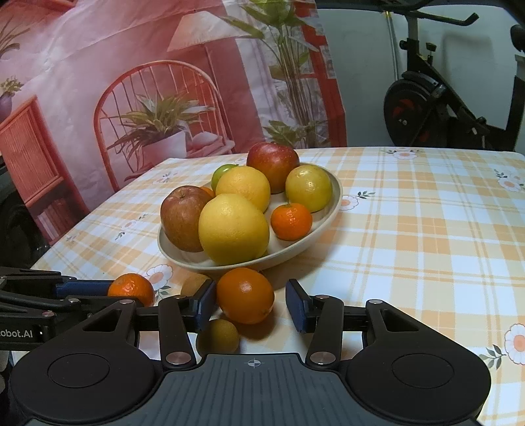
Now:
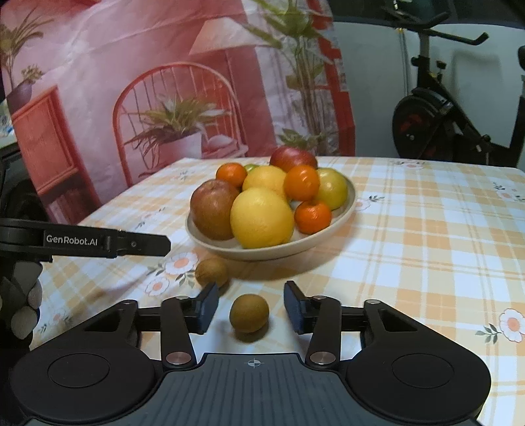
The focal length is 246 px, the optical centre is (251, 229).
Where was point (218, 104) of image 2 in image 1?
[200, 100]
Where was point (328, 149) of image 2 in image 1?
[317, 139]
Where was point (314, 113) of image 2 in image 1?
[301, 103]
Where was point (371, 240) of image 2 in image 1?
[359, 245]
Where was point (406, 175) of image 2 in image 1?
[398, 165]
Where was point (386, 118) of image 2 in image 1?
[377, 104]
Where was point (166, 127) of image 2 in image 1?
[148, 128]
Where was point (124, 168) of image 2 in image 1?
[109, 173]
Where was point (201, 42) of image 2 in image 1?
[179, 38]
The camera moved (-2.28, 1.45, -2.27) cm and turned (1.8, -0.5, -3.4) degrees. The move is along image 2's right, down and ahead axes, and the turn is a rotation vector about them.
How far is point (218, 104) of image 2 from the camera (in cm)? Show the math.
Same point in image 1: (200, 100)
Lens distortion: too large to triangulate
Depth ≈ 71.5 cm
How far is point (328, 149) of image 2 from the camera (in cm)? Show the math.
Same point in image 1: (317, 139)
Lens distortion: too large to triangulate
Depth ≈ 93.2 cm
